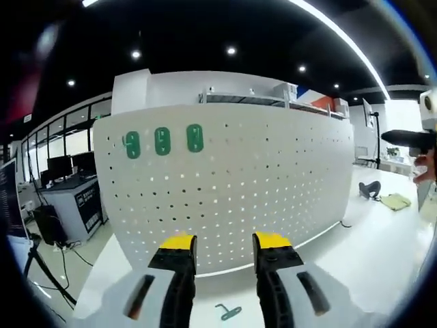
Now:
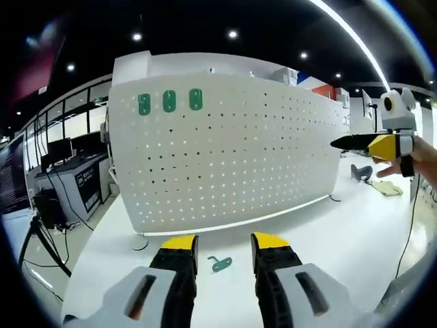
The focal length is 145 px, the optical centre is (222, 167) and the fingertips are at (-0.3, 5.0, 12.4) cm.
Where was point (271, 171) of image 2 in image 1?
[279, 203]
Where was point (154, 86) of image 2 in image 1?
[144, 121]
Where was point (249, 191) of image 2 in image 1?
[257, 228]
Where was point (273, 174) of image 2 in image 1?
[280, 206]
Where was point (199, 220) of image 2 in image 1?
[203, 261]
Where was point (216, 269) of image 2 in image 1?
[225, 318]
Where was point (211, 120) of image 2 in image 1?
[213, 163]
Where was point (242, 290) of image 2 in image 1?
out of view
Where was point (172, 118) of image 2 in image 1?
[167, 162]
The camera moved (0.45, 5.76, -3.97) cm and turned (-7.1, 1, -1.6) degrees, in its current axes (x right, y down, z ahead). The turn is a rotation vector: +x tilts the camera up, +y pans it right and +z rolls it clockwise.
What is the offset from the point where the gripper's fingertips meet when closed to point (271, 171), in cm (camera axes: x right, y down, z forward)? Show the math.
Same point in image 1: (279, 203)
Lens distortion: too large to triangulate
Depth by eye ≈ 34.9 cm
Right of the camera ≈ 12.4 cm
Down from the camera ≈ 1.0 cm
From the fingertips = (right, down, depth) - fingertips = (12.4, 1.0, 34.9) - (-0.3, 5.0, 12.4) = (12.7, -4.0, 22.5) cm
Between the fingers? no
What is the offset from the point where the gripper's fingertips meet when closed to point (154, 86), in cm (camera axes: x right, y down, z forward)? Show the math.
Same point in image 1: (144, 121)
Lens distortion: too large to triangulate
Depth by eye ≈ 22.9 cm
Right of the camera ≈ -13.3 cm
Down from the camera ≈ -15.9 cm
From the fingertips = (right, down, depth) - fingertips = (-13.3, -15.9, 22.9) - (-0.3, 5.0, 12.4) = (-13.0, -20.9, 10.5) cm
Between the fingers? no
